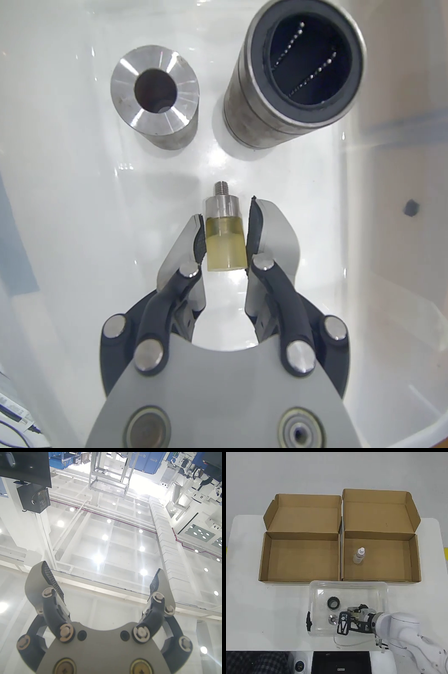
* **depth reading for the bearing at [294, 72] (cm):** 10
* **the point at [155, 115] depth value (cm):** 9
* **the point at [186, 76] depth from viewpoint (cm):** 8
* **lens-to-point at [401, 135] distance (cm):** 11
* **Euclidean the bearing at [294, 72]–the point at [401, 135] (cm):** 7
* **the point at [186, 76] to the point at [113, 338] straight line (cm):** 10
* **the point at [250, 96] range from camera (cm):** 8
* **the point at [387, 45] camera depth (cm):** 10
